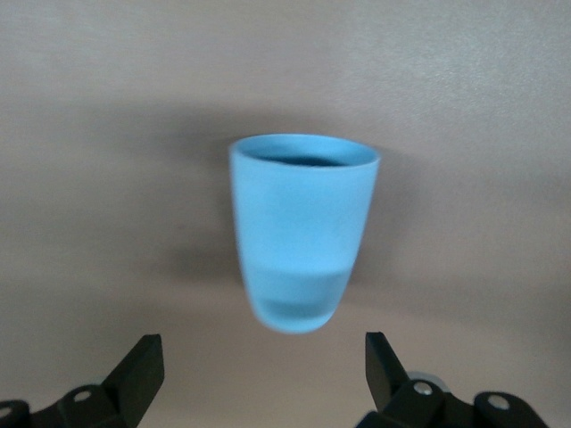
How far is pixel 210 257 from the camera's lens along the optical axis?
24.5 cm

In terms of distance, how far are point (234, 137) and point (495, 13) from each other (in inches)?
6.20

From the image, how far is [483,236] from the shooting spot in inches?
8.56

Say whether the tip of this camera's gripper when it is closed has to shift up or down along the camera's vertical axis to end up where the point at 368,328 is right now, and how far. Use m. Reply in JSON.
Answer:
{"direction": "down", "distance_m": 0.022}

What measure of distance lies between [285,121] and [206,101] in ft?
0.17

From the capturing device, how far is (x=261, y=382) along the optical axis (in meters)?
0.28

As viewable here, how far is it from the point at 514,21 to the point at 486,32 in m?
0.01

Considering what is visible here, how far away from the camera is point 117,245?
0.823ft

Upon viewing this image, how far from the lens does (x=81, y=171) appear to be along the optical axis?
0.23 meters

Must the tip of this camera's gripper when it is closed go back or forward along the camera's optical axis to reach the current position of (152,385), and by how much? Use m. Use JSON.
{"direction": "back", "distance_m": 0.027}

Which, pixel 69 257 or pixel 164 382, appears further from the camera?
pixel 164 382

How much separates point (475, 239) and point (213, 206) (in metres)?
0.17

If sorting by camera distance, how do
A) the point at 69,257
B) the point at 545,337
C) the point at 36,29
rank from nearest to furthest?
the point at 36,29
the point at 545,337
the point at 69,257

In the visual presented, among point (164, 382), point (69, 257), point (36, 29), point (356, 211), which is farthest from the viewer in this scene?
point (164, 382)

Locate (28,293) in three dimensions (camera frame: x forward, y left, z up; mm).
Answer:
(275, 209, -63)

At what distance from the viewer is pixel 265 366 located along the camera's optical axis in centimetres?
27.1

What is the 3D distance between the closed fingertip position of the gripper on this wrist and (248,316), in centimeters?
9.7

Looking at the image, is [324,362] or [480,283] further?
[324,362]

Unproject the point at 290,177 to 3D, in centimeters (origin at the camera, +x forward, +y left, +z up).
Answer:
(15.9, -0.1, 1.7)

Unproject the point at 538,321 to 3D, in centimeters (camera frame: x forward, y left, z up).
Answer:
(23.2, -17.0, -7.2)

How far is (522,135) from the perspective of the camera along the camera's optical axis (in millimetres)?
196

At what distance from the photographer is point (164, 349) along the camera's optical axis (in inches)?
10.88

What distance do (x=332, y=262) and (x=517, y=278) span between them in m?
0.14

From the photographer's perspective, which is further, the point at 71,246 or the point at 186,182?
the point at 71,246

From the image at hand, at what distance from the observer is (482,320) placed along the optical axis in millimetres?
236

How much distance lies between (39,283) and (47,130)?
12.3 centimetres

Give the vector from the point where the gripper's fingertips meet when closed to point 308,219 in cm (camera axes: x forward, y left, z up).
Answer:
(0.4, -2.1, 5.8)
